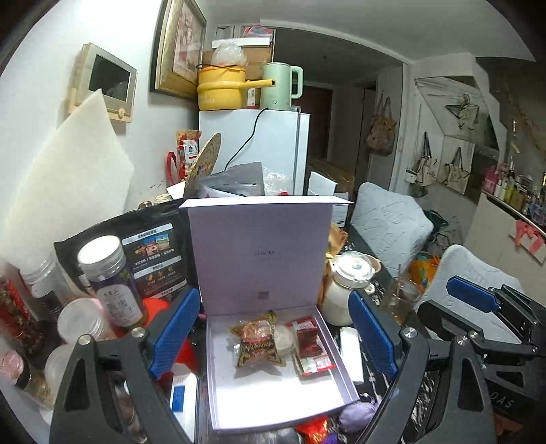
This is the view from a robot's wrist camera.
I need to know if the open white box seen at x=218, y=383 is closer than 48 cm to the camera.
Yes.
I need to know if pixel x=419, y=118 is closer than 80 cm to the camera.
No.
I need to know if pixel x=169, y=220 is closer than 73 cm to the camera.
Yes.
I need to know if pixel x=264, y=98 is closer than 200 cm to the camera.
Yes.
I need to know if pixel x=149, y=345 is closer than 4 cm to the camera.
No.
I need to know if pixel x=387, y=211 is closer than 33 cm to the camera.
No.
